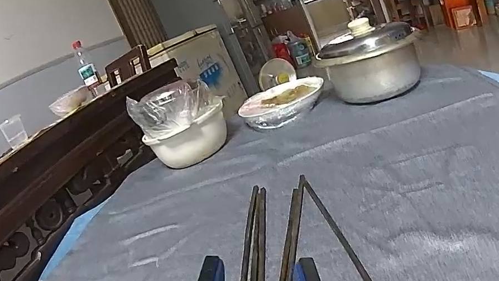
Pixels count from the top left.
Depth of the plastic bag at (169, 108) from the viewer (cm)? Leave out the unit. 63.1
Could you work out the distance between the metal pot at (374, 63) and the chopstick at (303, 181) (cm)? Leave out the unit. 26.3
Please estimate the real-world length of the plastic bag at (169, 108), taking its longest visible dimension. Give it in cm. Leave out the unit. 16.5
nearer the camera? the metal pot at (374, 63) or the chopstick at (303, 181) chopstick
